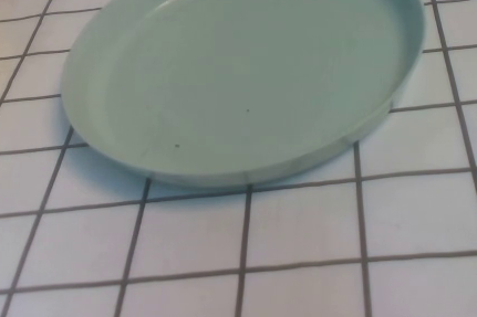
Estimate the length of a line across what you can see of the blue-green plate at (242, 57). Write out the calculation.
Physical span ≈ 19.6 cm
Opposite edges: (68, 117), (423, 11)
Span in the image = √((423 - 68)² + (117 - 11)²) = 370 px
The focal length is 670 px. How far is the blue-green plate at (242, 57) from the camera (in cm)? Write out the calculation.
Distance = focal length × physical span / span in the image = 670 × 19.6 / 370 = 35.5 cm
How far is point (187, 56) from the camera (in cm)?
39.3
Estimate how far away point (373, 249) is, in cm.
28.1
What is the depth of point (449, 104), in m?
0.338
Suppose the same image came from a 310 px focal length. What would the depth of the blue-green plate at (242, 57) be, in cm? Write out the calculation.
Distance = focal length × physical span / span in the image = 310 × 19.6 / 370 = 16.4 cm
